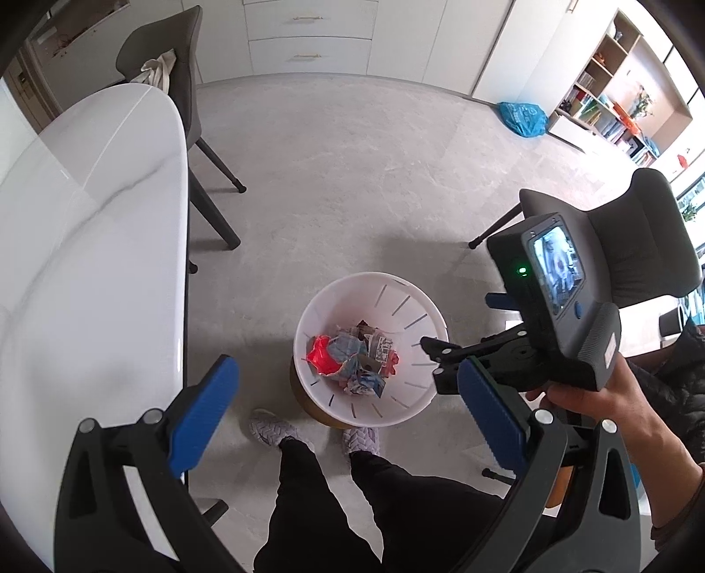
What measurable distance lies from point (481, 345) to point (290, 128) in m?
1.442

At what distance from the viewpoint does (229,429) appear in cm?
80.2

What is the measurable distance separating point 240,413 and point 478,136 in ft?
6.374

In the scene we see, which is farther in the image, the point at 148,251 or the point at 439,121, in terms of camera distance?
the point at 439,121

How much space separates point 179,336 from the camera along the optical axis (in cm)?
17.9

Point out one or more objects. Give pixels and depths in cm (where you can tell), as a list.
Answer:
- white table (88, 264)
- bin (353, 282): 45.1 cm
- blue bag (525, 117): 138.5 cm

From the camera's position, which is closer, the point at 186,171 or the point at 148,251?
the point at 148,251

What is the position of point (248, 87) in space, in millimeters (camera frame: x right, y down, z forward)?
(-666, -1358, 1373)

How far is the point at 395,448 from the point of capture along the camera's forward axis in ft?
2.728

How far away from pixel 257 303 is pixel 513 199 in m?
1.404

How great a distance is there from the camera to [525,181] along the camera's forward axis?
4.322 feet

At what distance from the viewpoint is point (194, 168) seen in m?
1.129

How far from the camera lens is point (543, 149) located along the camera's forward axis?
1.488m

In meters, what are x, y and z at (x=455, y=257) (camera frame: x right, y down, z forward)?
(0.460, -0.132, 1.085)

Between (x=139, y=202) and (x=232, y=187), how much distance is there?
101.3cm

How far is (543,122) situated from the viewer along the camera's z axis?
1.356 m

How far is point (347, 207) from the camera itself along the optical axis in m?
1.112
